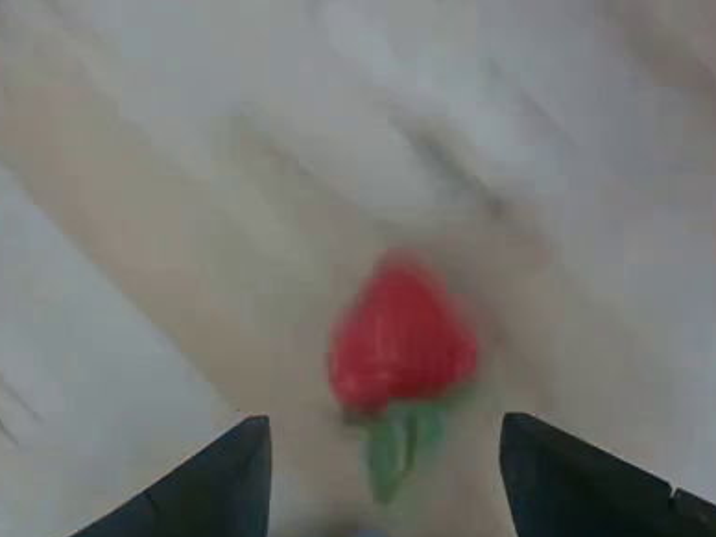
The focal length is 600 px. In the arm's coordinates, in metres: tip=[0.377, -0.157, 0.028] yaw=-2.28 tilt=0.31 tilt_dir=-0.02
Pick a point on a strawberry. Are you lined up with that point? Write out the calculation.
Strawberry: at (401, 340)
Going straight down, the gripper lands at: (398, 412)
Gap right in the image ≈ 0.000 m
Gap up in the image ≈ 0.015 m
Image right, in the arm's axes = (cos(yaw), sin(yaw)) = (cos(-2.28), sin(-2.28)) = (-0.651, -0.759)
Image up, in the arm's axes = (-sin(yaw), cos(yaw)) = (0.759, -0.651)
Move = gap right × image right + gap up × image up = 0.000 × (-0.651, -0.759) + 0.015 × (0.759, -0.651) = (0.011, -0.010) m
Target = tip + move = (0.377, -0.157) + (0.011, -0.010) = (0.388, -0.167) m
Distance to move = √(0.011² + (-0.010)²) = 0.015 m
Lined up (within 0.02 m)? 0.015 < 0.02, so yes
